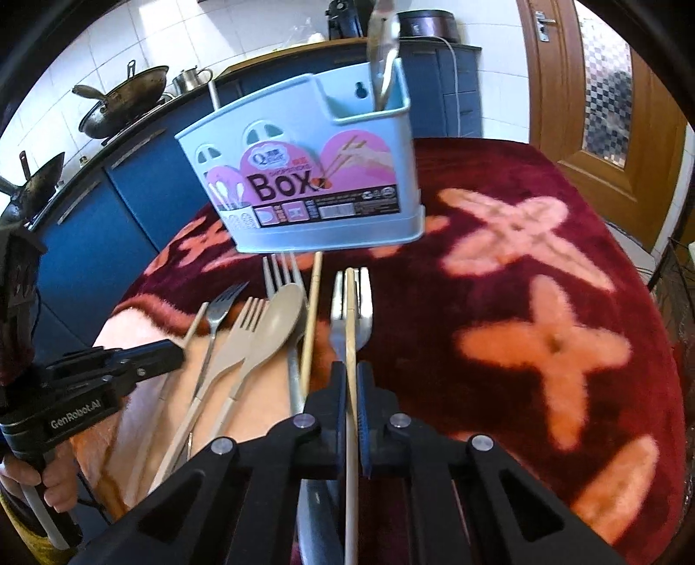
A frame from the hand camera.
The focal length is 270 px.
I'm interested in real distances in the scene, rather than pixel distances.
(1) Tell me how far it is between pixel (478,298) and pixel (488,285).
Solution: approx 1.5 centimeters
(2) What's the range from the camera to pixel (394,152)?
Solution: I'd estimate 15.4 centimeters.
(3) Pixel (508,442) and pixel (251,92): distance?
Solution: Estimated: 78.6 centimeters.
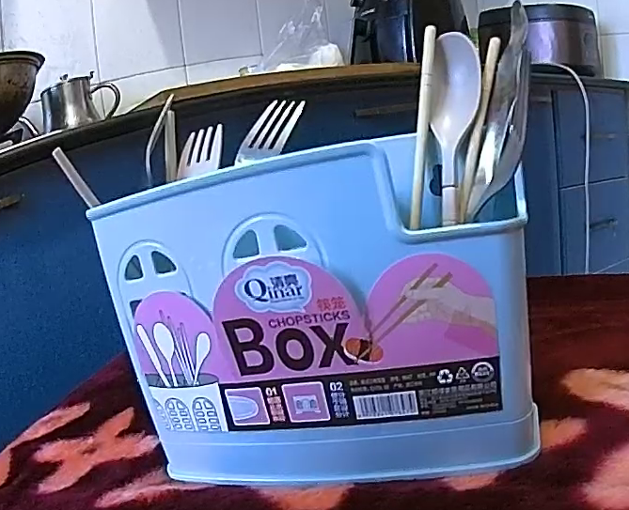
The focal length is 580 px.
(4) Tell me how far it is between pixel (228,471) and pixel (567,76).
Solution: approx 122.5 centimeters
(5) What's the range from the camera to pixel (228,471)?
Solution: I'd estimate 26.3 centimeters.
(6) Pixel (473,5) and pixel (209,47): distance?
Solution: Estimated: 91.5 centimeters.
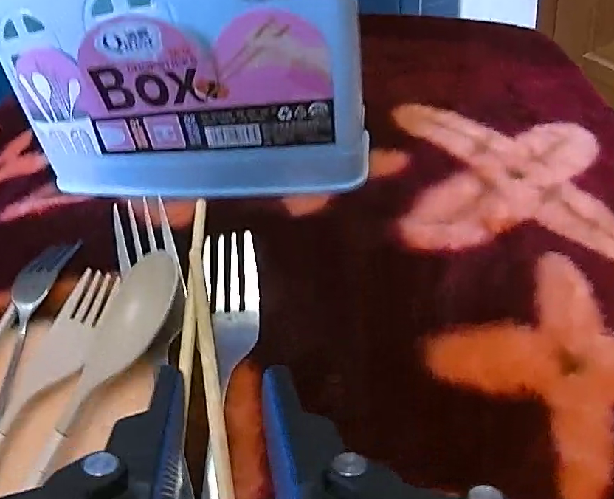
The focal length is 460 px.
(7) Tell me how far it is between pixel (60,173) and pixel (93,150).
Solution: approx 4.2 centimeters
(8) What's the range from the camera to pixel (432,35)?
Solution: I'd estimate 36.8 centimeters.
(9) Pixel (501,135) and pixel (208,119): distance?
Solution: Estimated: 17.2 centimeters.
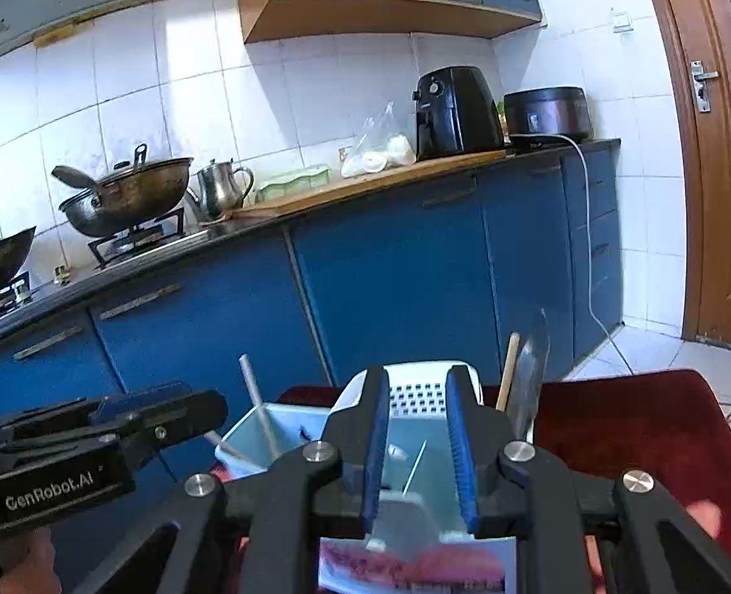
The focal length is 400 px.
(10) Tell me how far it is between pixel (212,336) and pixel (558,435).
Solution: approx 55.6 centimeters
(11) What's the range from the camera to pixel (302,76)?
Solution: I'd estimate 111.5 centimeters.
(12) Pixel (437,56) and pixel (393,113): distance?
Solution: Estimated: 51.2 centimeters.
